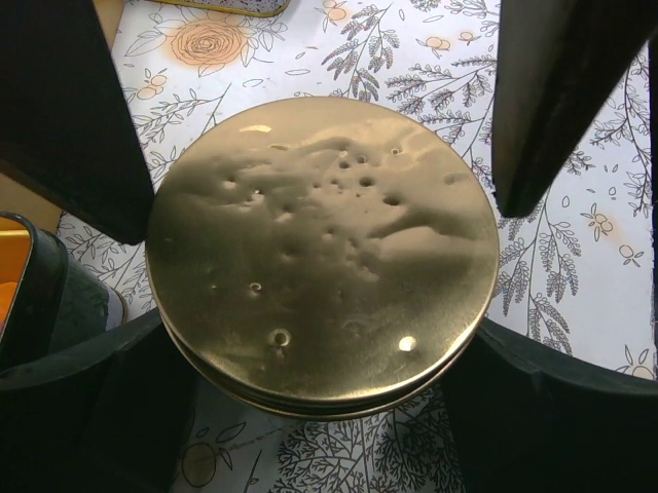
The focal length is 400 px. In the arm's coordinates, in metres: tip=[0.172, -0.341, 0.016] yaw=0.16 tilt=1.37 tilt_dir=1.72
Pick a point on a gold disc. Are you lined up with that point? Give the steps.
Gold disc: pixel (323, 238)
Spot straight below the gripper: (317, 298)
Offset right in the picture ≈ 0.001 m
Offset up in the picture ≈ -0.009 m (measured in the arm's xy plane; from this camera angle, the point appears above the landing spot)
Picture right, in the arm's axes = (cos(yaw), sin(yaw)) = (cos(0.16), sin(0.16)) = (0.987, 0.159)
Picture up, in the arm's axes = (-sin(yaw), cos(yaw)) = (-0.159, 0.987)
Move = offset right × picture right + offset up × picture up = 0.001 × (0.987, 0.159) + (-0.009) × (-0.159, 0.987) = (0.002, -0.009) m
Goal = tip + move = (0.172, -0.341) + (0.002, -0.009) = (0.174, -0.350) m
Length of the move = √(0.002² + (-0.009)²) = 0.009 m
Lined up (within 0.02 m)? 0.009 < 0.02, so yes
